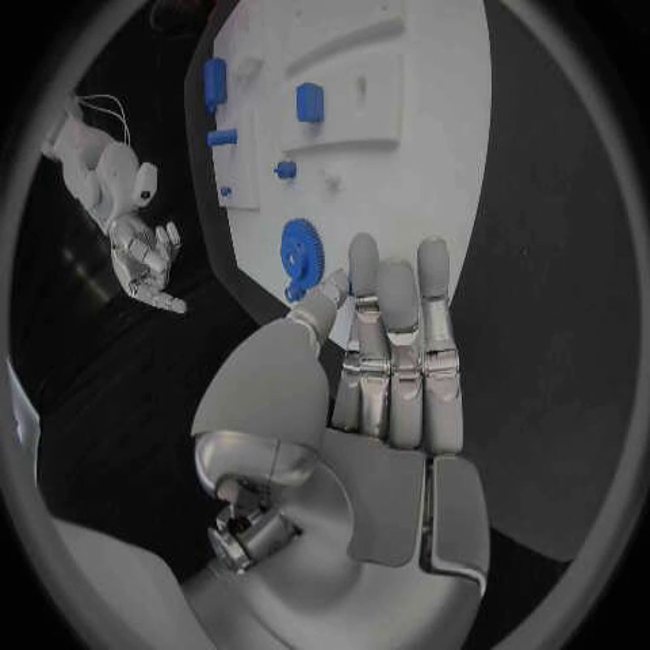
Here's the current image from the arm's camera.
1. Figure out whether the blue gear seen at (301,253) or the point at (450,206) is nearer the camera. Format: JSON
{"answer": "point at (450,206)"}
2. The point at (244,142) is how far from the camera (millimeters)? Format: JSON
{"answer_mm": 170}
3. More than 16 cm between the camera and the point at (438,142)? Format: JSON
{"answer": false}
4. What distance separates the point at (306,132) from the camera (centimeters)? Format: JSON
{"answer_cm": 11.9}
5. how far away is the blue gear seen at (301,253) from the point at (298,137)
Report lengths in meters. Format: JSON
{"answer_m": 0.089}
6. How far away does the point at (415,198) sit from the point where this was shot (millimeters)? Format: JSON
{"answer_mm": 100}
